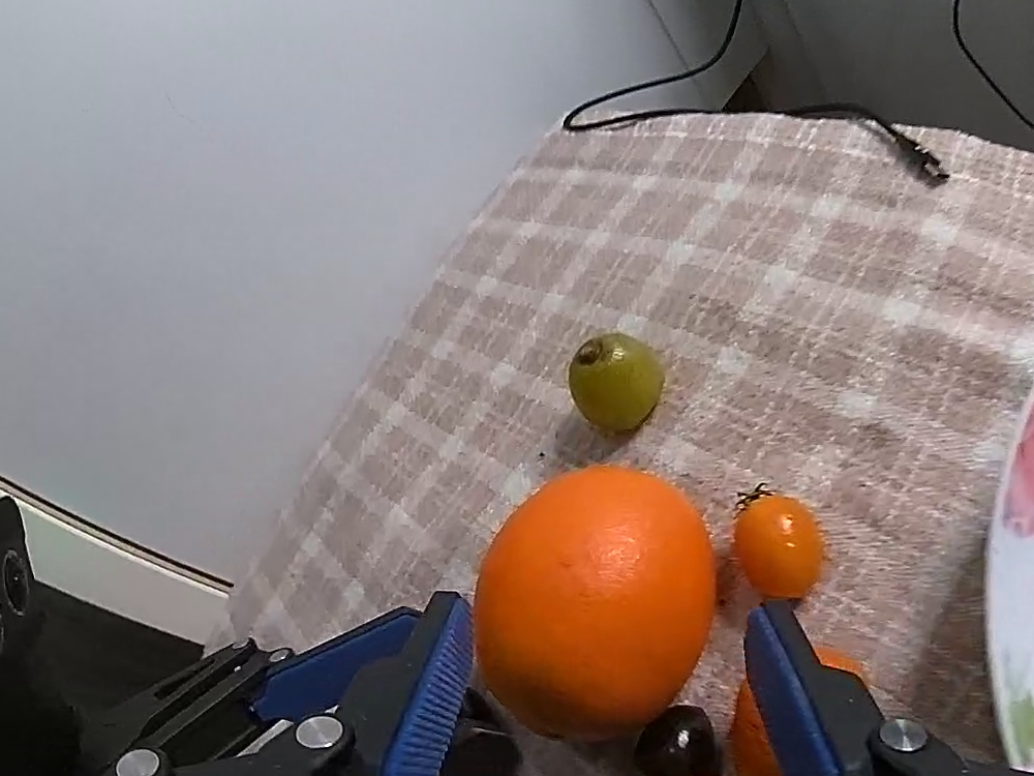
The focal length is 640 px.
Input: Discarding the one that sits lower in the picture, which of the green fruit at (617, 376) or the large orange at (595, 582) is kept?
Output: The green fruit.
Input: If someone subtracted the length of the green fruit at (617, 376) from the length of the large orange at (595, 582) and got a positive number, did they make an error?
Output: No.
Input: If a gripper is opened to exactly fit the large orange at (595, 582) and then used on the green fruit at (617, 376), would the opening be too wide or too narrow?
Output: Too wide.
